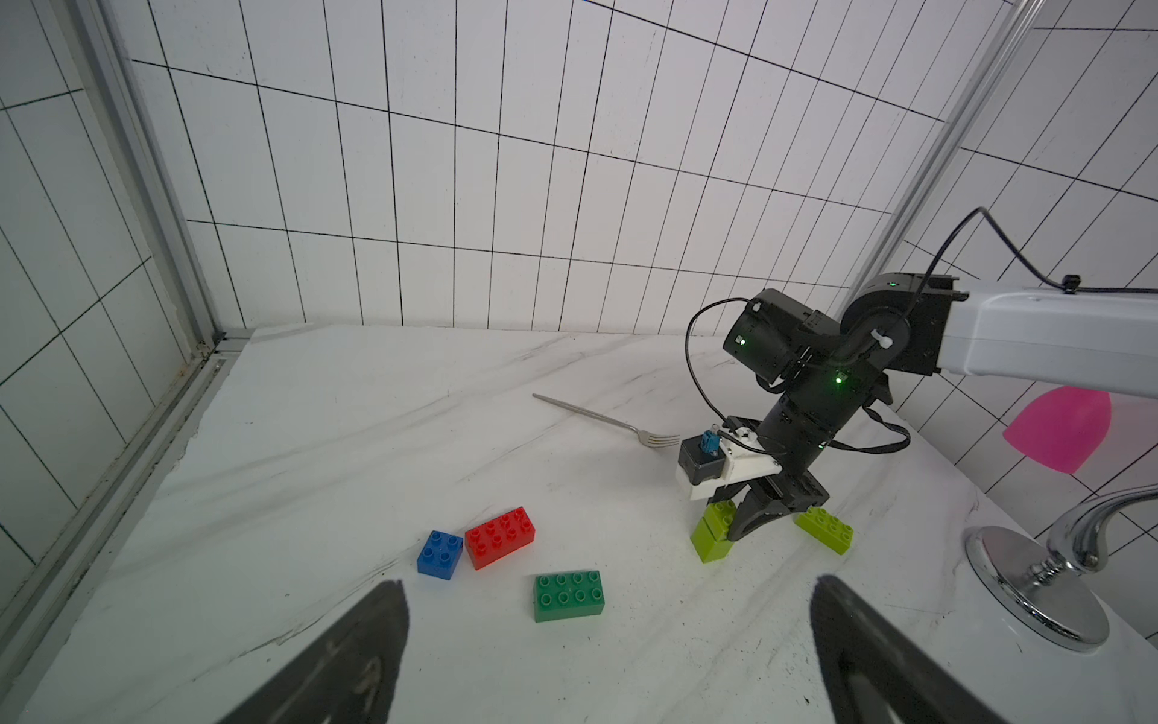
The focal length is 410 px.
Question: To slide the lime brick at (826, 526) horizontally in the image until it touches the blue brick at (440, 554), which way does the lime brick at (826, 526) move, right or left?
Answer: Left.

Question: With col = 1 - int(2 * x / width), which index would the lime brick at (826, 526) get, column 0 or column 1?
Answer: Column 0.

